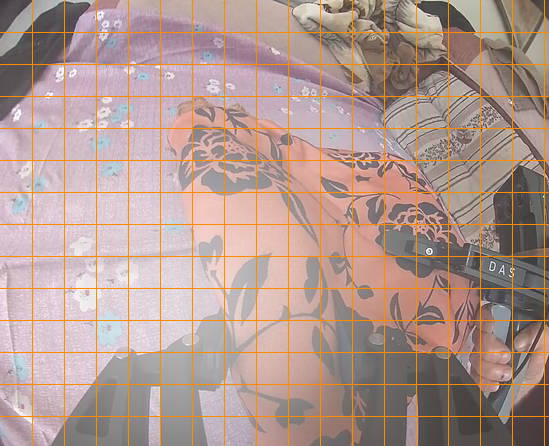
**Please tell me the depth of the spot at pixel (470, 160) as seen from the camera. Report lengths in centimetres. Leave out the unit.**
41.7

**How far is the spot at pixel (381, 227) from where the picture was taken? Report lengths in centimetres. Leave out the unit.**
17.1

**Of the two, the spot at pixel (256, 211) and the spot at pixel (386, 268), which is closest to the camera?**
spot at pixel (256, 211)

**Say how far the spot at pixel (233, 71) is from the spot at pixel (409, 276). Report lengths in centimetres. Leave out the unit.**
43.3

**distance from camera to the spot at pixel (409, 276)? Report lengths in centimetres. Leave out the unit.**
16.2

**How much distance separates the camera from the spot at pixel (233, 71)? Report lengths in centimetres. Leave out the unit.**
36.6

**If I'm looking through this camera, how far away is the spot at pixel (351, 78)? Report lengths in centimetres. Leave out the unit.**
50.7

